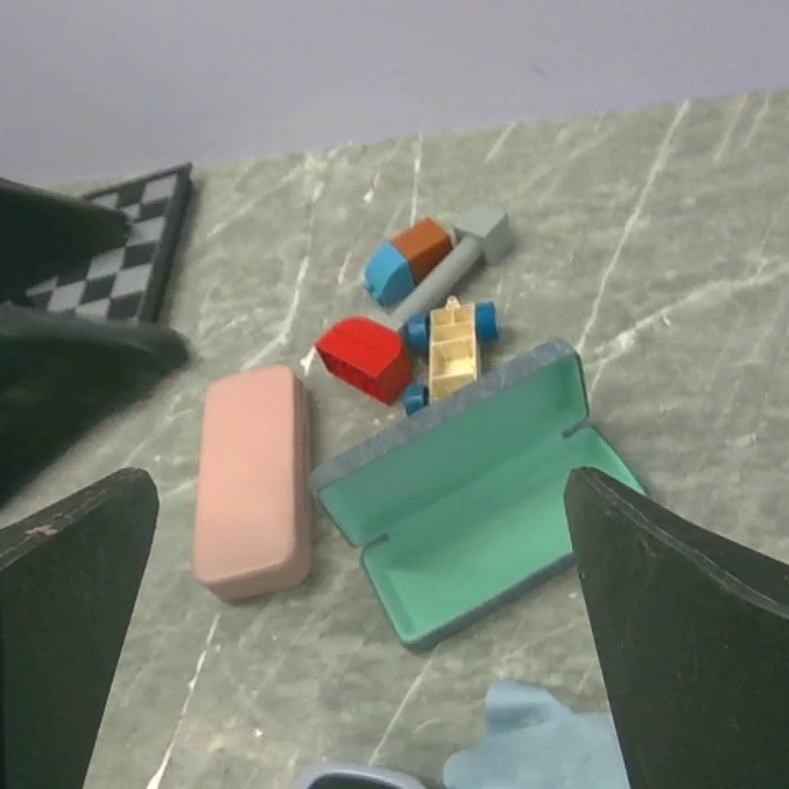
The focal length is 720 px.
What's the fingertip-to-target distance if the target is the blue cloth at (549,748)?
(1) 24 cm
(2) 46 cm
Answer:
1
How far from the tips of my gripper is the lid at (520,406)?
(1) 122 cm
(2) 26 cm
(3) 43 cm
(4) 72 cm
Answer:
2
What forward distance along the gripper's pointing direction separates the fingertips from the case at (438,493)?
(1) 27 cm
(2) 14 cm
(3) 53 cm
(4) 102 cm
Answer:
2
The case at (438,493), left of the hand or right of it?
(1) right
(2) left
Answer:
1
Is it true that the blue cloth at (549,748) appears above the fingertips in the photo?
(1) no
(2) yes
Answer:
1
